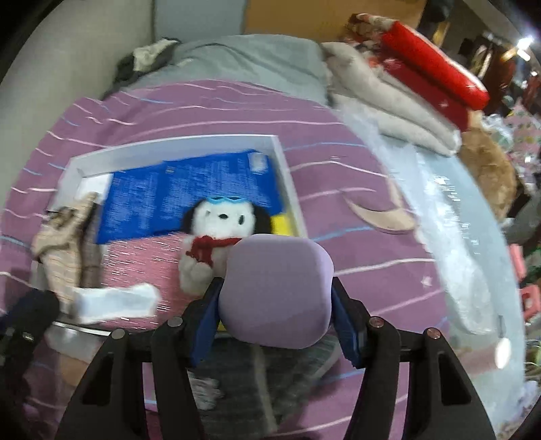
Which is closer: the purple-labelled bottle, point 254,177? not in view
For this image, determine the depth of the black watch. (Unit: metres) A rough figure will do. not in frame
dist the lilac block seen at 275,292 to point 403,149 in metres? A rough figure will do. 0.35
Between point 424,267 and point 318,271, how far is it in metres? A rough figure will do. 0.18
